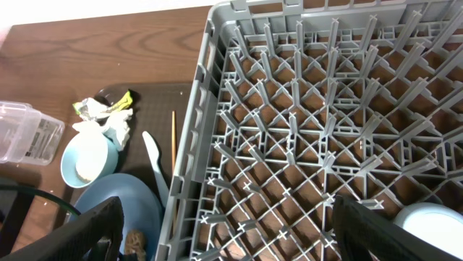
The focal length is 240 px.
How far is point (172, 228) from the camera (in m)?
0.352
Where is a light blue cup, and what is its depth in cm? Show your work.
Pixel: (90, 147)
Endpoints: (60, 170), (113, 144)
Span in the image = sqrt((113 - 60)**2 + (170 - 144)**2) = 59 px
Actual span ~ 12.5 cm
Distance = focal length * actual span / span in the image = 240 * 12.5 / 59 = 50.8 cm
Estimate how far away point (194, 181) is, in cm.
40.2
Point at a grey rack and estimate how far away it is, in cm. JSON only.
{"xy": [352, 112], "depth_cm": 38.0}
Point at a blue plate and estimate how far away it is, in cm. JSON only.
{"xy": [121, 185], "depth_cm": 44.4}
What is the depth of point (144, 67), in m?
0.573
